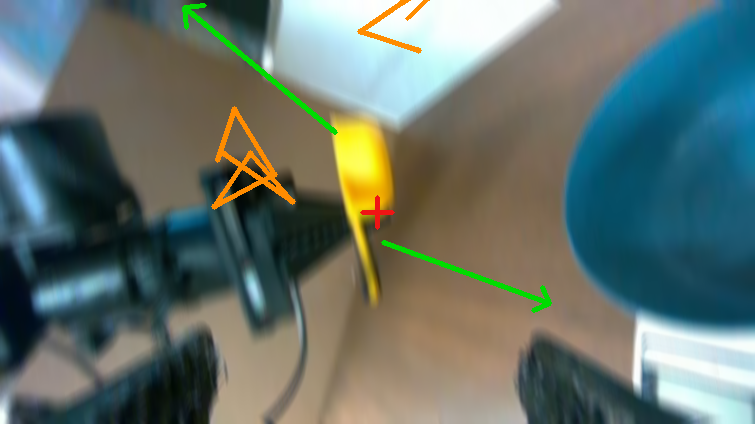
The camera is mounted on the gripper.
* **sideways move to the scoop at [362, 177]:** 0.7 cm to the left
